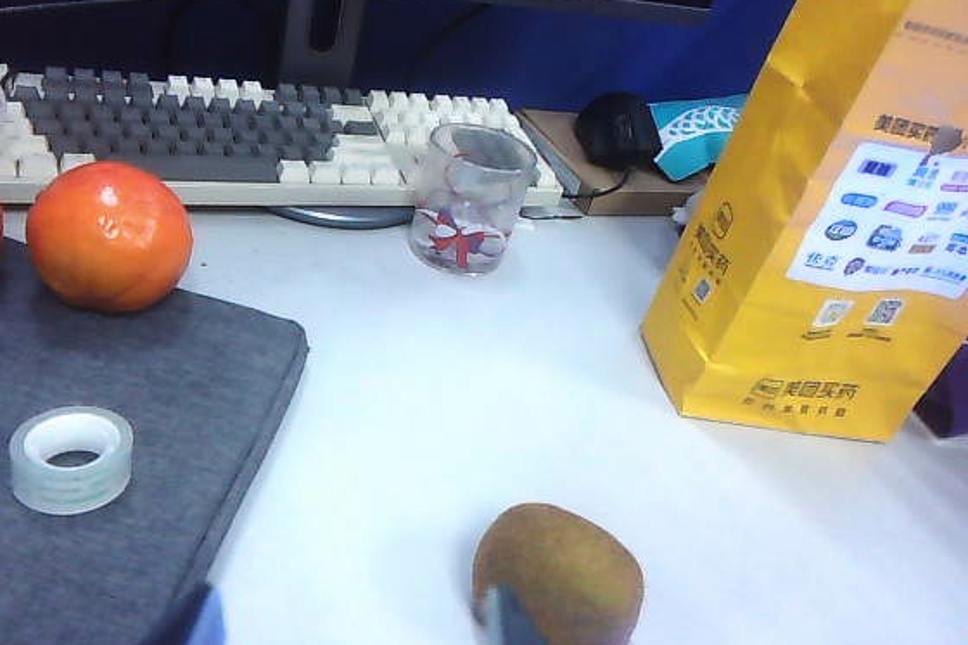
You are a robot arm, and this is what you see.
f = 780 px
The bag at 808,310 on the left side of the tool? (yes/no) No.
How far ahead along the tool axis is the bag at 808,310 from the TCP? Approximately 32.1 centimetres.
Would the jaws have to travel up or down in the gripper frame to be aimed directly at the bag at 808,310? Down.
